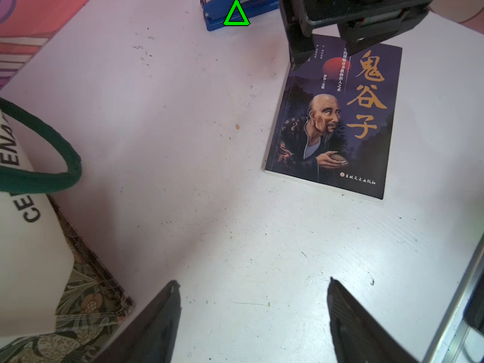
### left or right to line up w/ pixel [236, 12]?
Left

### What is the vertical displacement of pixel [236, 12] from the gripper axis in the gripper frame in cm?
Up: 16.4 cm

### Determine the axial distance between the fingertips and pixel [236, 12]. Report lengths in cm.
34.3 cm

